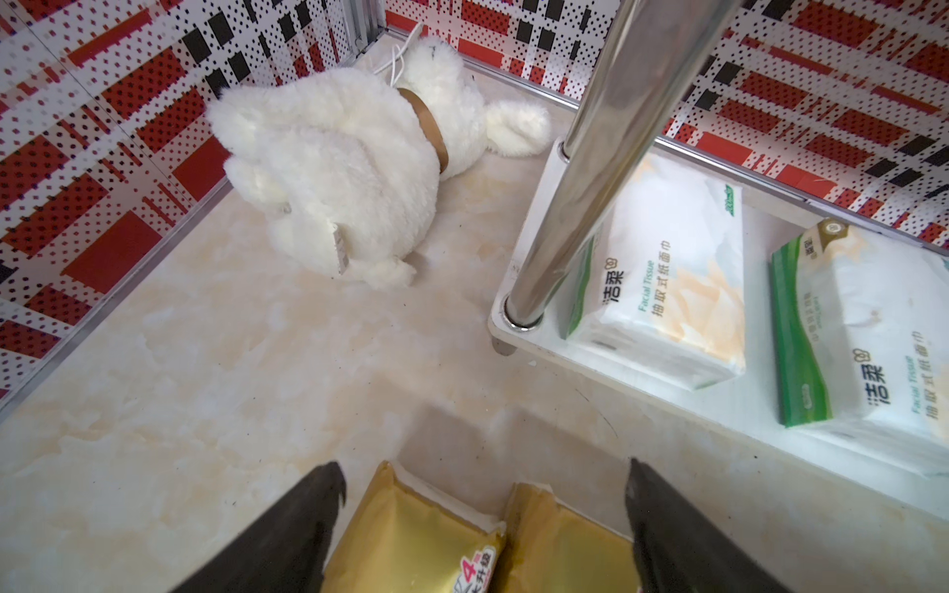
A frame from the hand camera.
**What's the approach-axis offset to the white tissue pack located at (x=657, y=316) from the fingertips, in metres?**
0.093 metres from the fingertips.

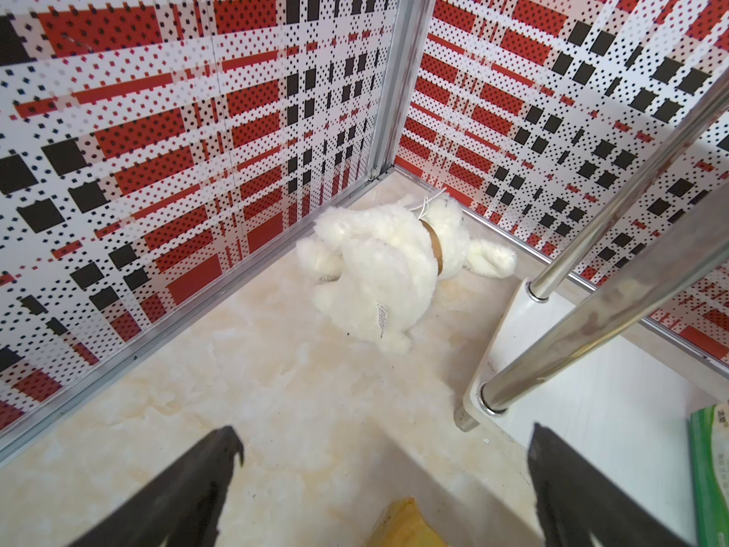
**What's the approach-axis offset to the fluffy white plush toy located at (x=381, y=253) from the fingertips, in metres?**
0.211 metres from the fingertips.

